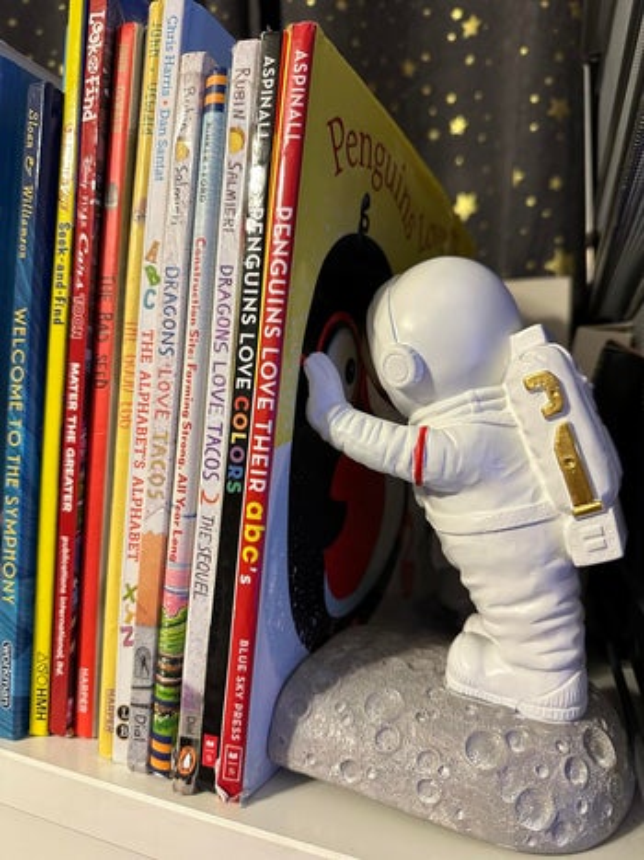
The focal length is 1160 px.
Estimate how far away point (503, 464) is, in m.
0.395
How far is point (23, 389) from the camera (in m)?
0.434
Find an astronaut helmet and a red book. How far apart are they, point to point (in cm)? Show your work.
Astronaut helmet: at (440, 332), depth ~ 39.8 cm
Red book: at (265, 420), depth ~ 39.5 cm
Difference across the image ~ 6.7 cm
Depth difference = 39.8 - 39.5 = 0.3 cm
Distance = sqrt(difference across the image**2 + depth difference**2) = sqrt(6.7**2 + 0.3**2) = 6.7 cm
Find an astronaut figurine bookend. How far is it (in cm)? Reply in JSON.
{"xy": [508, 557], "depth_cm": 39.6}
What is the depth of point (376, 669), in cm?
42.2
